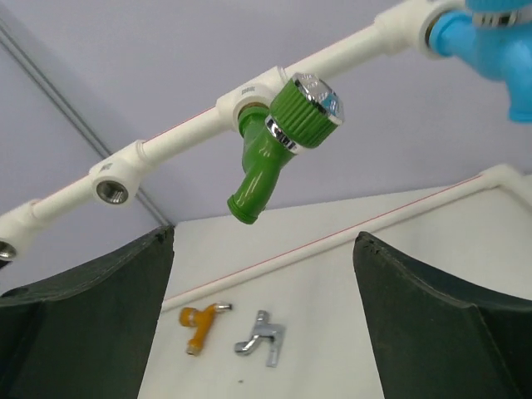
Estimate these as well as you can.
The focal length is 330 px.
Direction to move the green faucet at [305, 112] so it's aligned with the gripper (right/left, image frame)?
left
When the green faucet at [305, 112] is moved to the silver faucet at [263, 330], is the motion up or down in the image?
down
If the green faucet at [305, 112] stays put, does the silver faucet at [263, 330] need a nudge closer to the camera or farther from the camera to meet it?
closer
